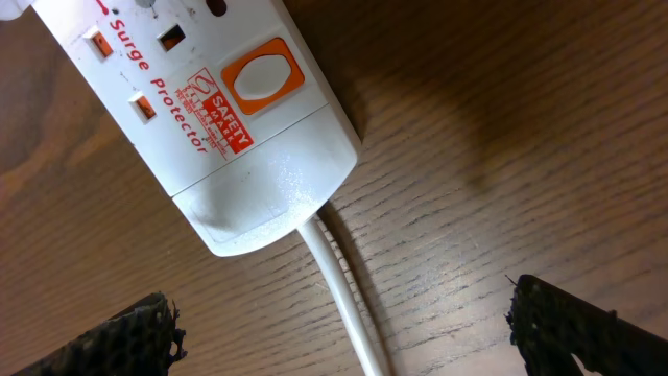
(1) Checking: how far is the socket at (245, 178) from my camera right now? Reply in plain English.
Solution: Roughly 0.109 meters from the viewpoint.
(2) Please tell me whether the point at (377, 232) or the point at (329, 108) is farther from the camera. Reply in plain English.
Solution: the point at (377, 232)
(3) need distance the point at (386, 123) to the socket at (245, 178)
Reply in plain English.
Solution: I'd say 0.053 meters.
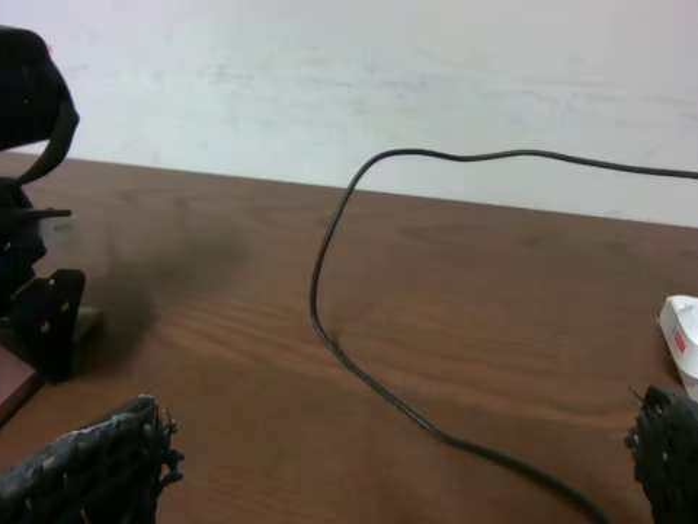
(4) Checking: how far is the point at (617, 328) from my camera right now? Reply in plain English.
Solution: Roughly 0.363 meters from the viewpoint.
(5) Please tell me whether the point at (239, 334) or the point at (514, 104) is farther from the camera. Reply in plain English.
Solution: the point at (514, 104)
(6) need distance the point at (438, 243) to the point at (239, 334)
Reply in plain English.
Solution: I'd say 0.226 meters.
